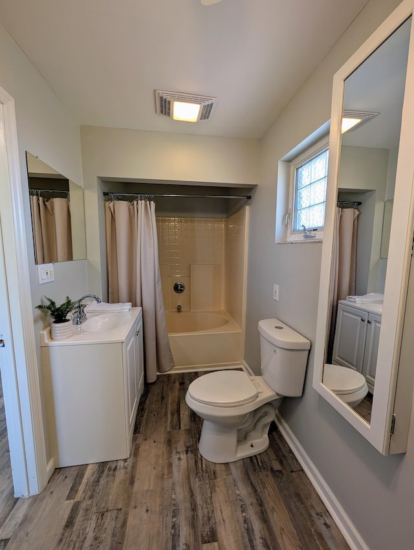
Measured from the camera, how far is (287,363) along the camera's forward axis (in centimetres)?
145

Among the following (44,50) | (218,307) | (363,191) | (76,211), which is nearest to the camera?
(363,191)

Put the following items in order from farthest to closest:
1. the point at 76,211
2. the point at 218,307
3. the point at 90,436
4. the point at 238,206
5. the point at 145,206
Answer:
the point at 218,307 → the point at 238,206 → the point at 145,206 → the point at 76,211 → the point at 90,436

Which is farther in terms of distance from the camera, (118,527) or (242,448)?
(242,448)

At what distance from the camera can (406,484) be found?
2.71 feet

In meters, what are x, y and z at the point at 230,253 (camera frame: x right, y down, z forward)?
(0.32, -0.28, 3.11)

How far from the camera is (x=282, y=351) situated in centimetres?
145

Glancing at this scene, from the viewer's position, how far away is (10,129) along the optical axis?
1092 millimetres

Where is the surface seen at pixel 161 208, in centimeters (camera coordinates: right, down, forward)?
(-63, -91, 317)

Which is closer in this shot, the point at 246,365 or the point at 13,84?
the point at 13,84

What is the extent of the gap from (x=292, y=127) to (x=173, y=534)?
94.7 inches

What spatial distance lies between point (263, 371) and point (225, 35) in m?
1.96

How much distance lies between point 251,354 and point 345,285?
4.93 ft

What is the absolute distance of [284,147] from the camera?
1675mm

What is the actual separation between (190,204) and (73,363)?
2461mm

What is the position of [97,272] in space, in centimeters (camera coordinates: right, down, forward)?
(-98, -2, 207)

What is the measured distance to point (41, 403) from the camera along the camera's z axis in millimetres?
1322

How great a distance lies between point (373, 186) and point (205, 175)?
1466 millimetres

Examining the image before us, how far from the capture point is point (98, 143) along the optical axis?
194 centimetres

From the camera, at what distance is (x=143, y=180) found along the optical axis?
6.81 feet

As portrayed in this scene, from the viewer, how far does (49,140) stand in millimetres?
1465

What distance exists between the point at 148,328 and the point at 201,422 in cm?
95
